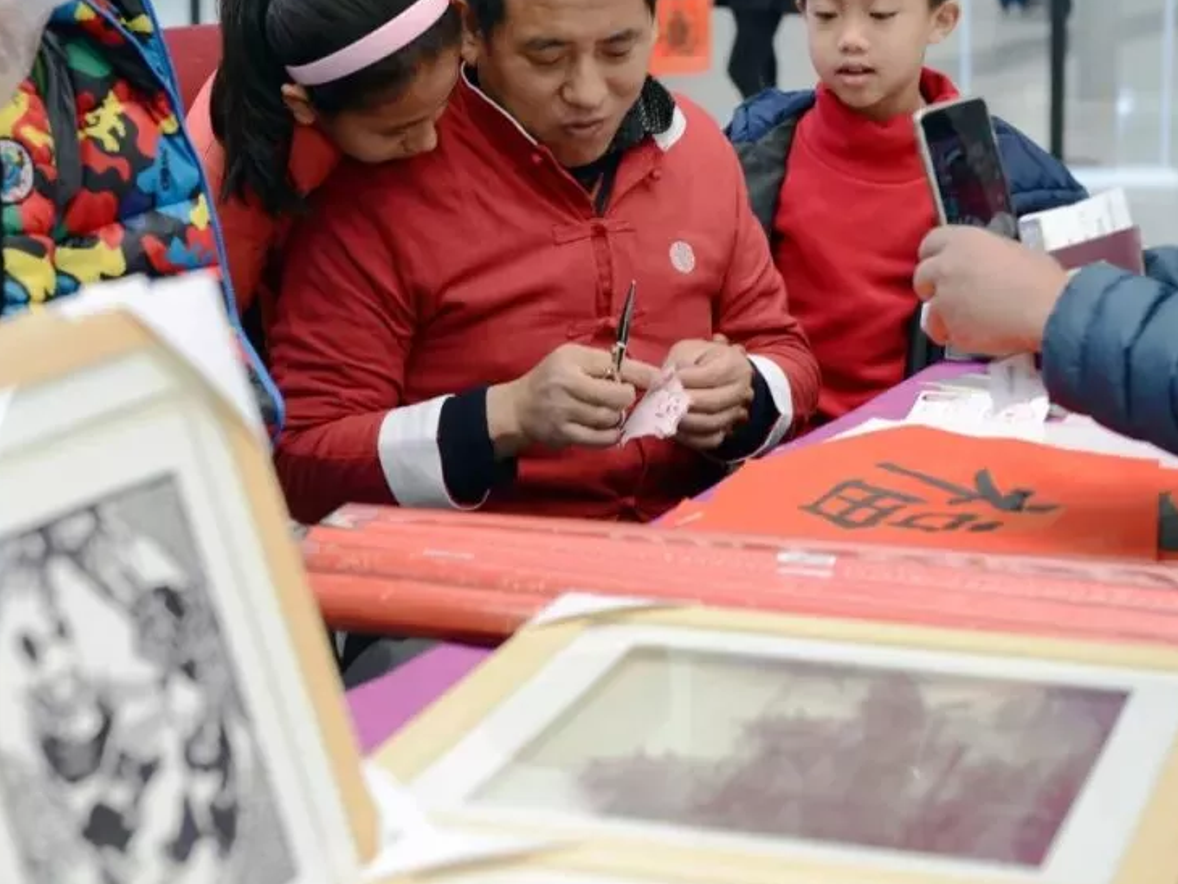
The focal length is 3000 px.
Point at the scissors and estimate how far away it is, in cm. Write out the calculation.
Pixel: (623, 334)
Edge pixels: (614, 383), (634, 279)
Span in pixels = √((634 - 614)² + (383 - 279)²) = 106 px
Actual span ≈ 8.9 cm
Distance = focal length × actual span / span in pixels = 3000 × 8.9 / 106 = 251.9 cm
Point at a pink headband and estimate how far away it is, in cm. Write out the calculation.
Pixel: (376, 42)
Edge pixels: (302, 84), (447, 0)
Span in pixels = √((447 - 302)² + (84 - 0)²) = 168 px
Actual span ≈ 14.7 cm
Distance = focal length × actual span / span in pixels = 3000 × 14.7 / 168 = 262.5 cm
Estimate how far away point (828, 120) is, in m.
3.255
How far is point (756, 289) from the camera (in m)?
2.852
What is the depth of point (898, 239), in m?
3.163
